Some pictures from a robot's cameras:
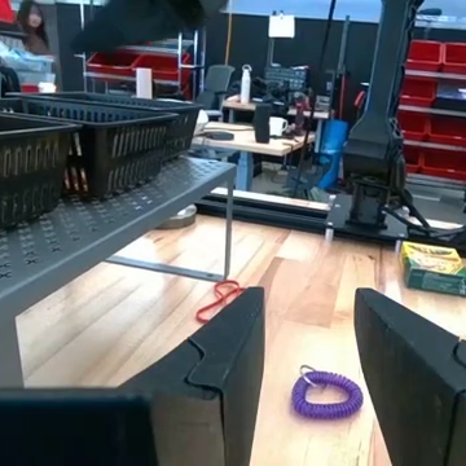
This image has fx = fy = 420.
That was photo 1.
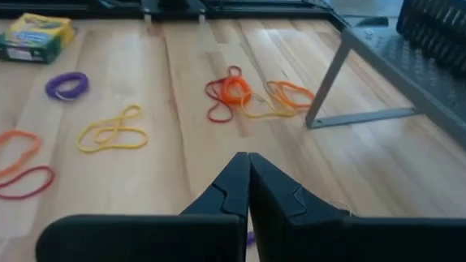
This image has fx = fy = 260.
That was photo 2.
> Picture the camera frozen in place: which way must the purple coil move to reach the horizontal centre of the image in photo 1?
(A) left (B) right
(A) left
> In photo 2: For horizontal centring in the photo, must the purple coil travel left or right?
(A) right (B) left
(A) right
